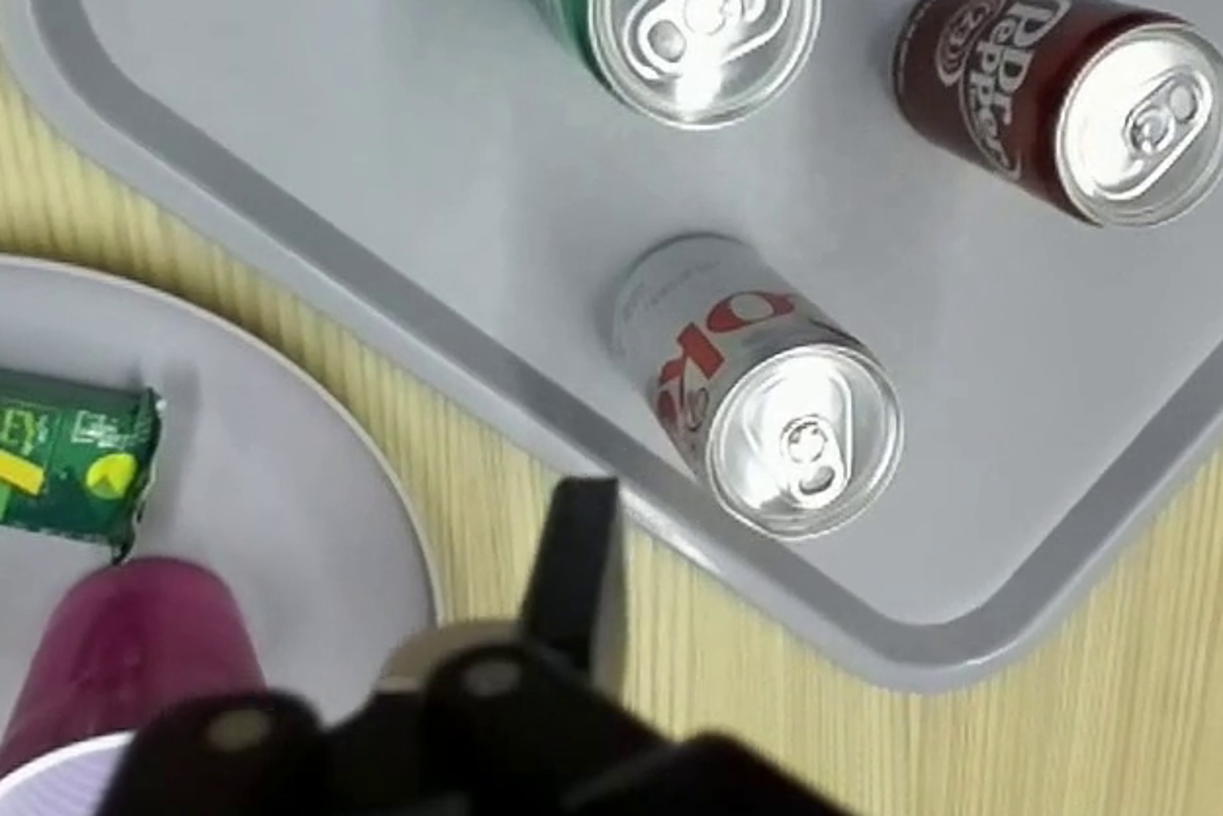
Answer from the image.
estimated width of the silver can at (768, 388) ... 5.3 cm
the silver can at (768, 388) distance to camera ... 36.3 cm
